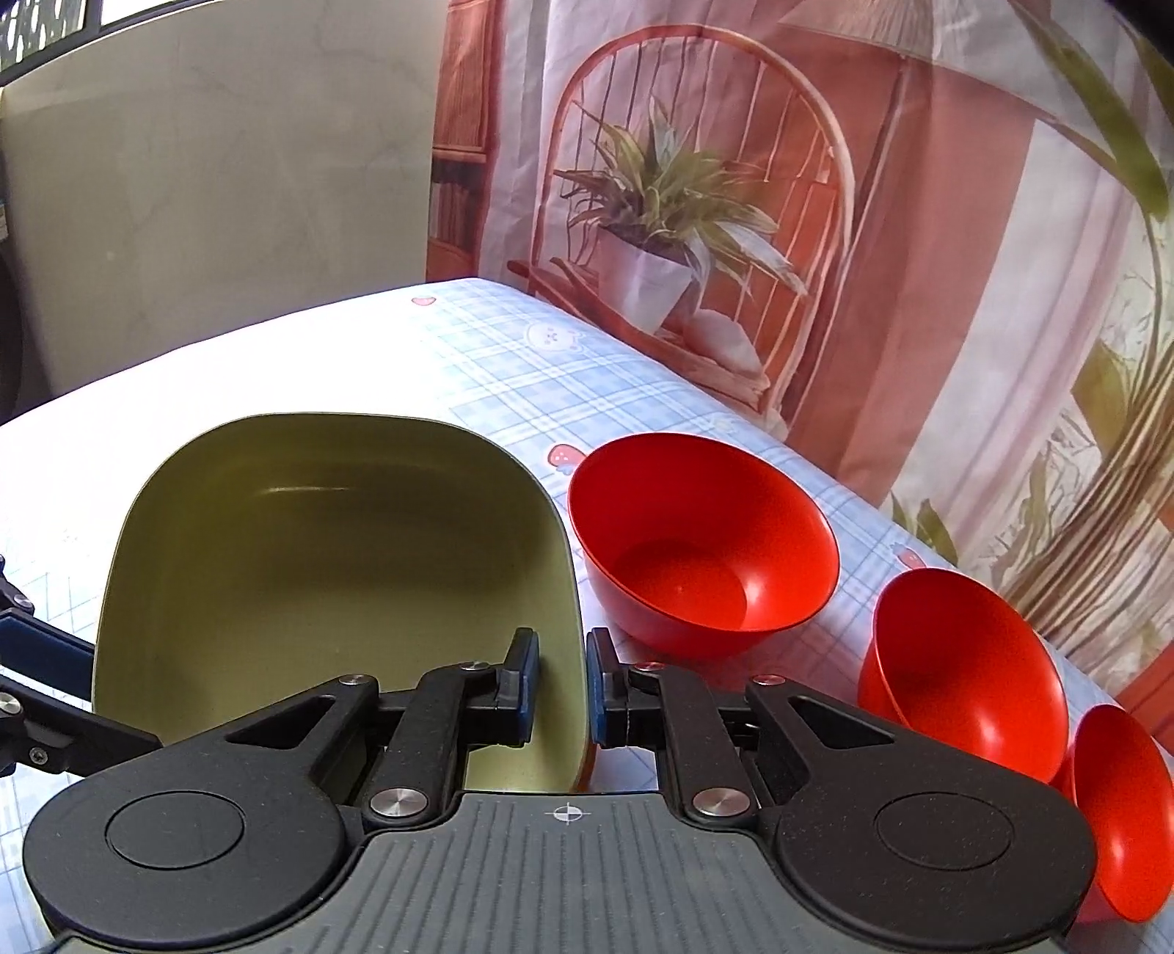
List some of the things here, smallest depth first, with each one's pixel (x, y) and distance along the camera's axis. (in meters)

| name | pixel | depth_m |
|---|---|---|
| red bowl | [948, 660] | 0.222 |
| red bowl | [694, 547] | 0.280 |

